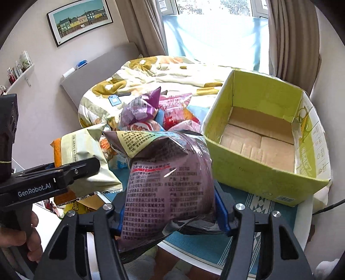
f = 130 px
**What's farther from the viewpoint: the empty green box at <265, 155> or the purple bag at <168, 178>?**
As for the empty green box at <265, 155> and the purple bag at <168, 178>, the farther away is the empty green box.

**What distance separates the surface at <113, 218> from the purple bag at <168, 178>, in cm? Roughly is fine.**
The distance of the surface at <113, 218> from the purple bag at <168, 178> is about 5 cm.

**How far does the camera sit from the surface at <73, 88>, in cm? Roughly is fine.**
The camera sees the surface at <73, 88> at a depth of 89 cm.

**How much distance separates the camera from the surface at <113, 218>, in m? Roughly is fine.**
Along the camera's viewing axis, the surface at <113, 218> is 0.07 m out.

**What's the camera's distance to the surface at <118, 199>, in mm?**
Relative to the camera, the surface at <118, 199> sits at a depth of 83 mm.

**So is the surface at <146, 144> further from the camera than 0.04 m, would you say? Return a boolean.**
True

